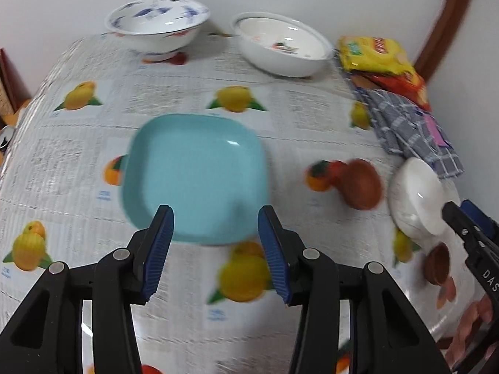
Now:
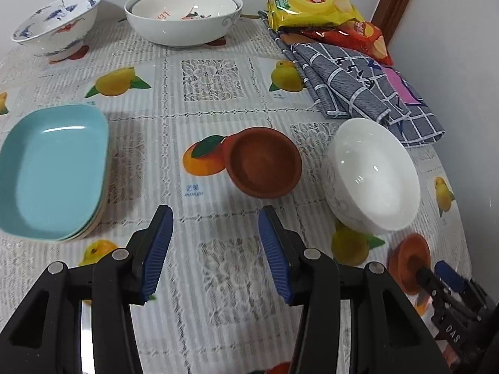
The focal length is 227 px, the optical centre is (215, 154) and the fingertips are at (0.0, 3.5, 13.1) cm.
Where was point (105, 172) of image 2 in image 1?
[261, 187]
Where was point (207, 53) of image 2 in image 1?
[302, 86]
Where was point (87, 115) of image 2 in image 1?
[234, 129]
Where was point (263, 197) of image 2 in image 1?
[365, 210]
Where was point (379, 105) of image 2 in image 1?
[427, 150]
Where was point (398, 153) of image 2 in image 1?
[436, 185]
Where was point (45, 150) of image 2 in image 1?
[182, 155]
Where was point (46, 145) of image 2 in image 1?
[182, 151]
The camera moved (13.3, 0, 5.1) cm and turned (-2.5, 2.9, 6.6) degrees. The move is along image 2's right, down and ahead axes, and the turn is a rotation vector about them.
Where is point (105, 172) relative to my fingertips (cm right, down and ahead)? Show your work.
Match in image 1: (261, 187)
Lens distortion: too large to triangulate
Estimated depth ≈ 16.9 cm
Right of the camera ≈ -9.0 cm
Down from the camera ≈ 1.5 cm
From the fingertips = (right, down, depth) − fingertips = (-9.0, 1.5, 16.9) − (0.0, 3.5, 13.1) = (-9.0, -2.0, 3.8) cm
Between the fingers? no
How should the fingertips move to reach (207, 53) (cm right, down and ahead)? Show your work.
Match in image 1: (302, 86)
Lens distortion: too large to triangulate
Estimated depth ≈ 31.1 cm
Right of the camera ≈ -1.1 cm
Down from the camera ≈ -14.8 cm
From the fingertips = (right, down, depth) − fingertips = (-1.1, -14.8, 31.1) − (0.0, 3.5, 13.1) = (-1.1, -18.3, 18.0) cm
Between the fingers? no
